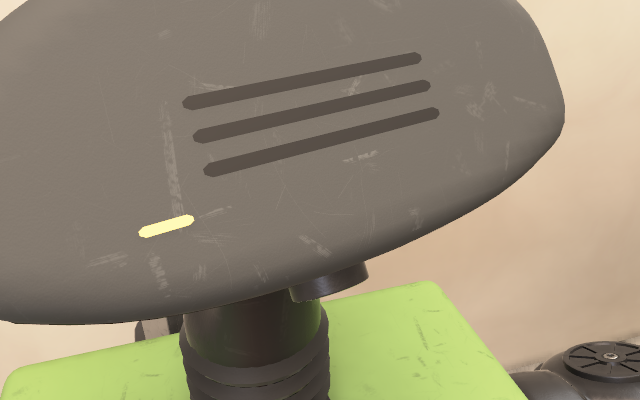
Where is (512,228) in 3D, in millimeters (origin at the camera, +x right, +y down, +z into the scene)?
(453, 67, 1334)

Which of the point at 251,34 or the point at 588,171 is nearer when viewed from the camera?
the point at 251,34

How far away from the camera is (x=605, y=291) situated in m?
1.539

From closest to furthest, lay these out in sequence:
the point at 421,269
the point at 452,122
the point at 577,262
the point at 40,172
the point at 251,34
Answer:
1. the point at 40,172
2. the point at 251,34
3. the point at 452,122
4. the point at 421,269
5. the point at 577,262

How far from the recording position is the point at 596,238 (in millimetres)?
1432

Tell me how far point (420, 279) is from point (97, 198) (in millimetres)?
1253

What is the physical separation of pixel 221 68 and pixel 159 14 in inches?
0.71

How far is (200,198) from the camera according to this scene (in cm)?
12.7

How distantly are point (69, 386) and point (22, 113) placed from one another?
0.238 meters

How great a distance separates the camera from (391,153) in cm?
14.9

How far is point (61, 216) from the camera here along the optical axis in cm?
11.5

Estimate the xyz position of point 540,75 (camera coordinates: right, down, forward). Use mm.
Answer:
(68, -38, 175)

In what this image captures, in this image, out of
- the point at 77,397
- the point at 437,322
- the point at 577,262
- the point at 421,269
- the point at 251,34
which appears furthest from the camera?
the point at 577,262

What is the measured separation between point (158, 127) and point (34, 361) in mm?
1188

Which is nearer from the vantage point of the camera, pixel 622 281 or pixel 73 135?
pixel 73 135

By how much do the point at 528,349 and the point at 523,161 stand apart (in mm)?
1543

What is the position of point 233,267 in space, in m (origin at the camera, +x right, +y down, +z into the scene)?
(-0.019, 0.015, 0.128)

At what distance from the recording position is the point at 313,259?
137 millimetres

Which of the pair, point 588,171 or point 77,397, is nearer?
point 77,397

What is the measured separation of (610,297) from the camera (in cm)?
155.7

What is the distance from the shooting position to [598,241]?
143.9cm

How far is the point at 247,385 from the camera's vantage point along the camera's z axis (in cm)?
22.9

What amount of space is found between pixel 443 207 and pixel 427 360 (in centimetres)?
18.6
